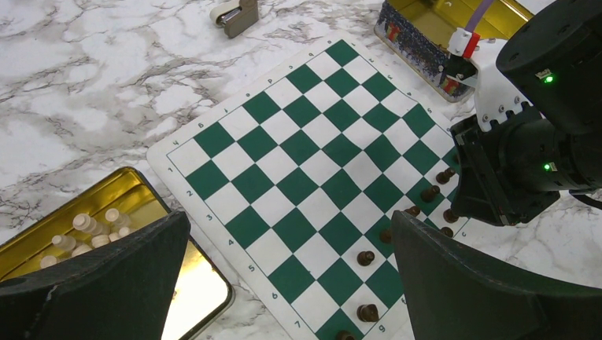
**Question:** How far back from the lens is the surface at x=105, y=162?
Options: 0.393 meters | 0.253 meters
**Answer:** 0.393 meters

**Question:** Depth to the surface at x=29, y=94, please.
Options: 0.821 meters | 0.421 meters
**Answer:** 0.421 meters

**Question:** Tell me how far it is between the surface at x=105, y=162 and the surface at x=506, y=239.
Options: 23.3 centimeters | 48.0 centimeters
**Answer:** 48.0 centimeters

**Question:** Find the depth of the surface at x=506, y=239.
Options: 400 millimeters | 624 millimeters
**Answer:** 400 millimeters

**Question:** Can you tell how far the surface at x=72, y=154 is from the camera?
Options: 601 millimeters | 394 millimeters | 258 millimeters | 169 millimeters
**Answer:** 394 millimeters

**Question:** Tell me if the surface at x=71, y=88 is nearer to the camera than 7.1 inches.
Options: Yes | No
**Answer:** No

